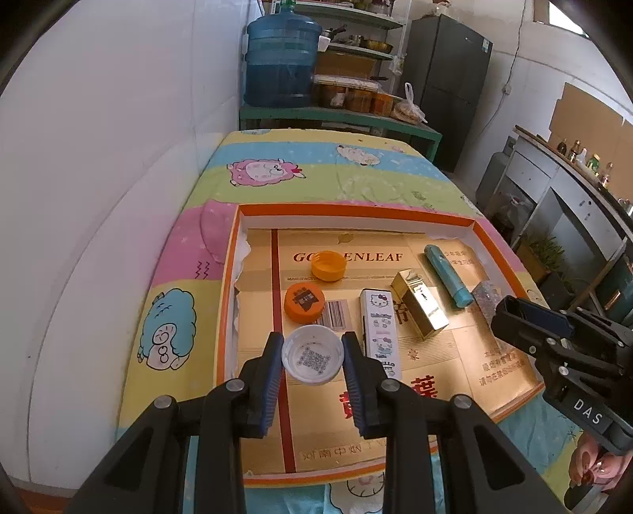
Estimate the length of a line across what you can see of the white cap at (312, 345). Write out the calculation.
True span ≈ 3.0 cm
Edges: (312, 324), (312, 385)
Apparent span = 385 - 324 = 61 px
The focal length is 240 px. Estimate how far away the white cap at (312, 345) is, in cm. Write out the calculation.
Depth = focal length · true span / apparent span = 240 · 3.0 / 61 = 11.8 cm
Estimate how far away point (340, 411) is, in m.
0.14
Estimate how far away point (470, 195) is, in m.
1.66
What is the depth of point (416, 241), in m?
0.27
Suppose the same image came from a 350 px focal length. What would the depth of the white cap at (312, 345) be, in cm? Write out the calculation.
Depth = focal length · true span / apparent span = 350 · 3.0 / 61 = 17.2 cm
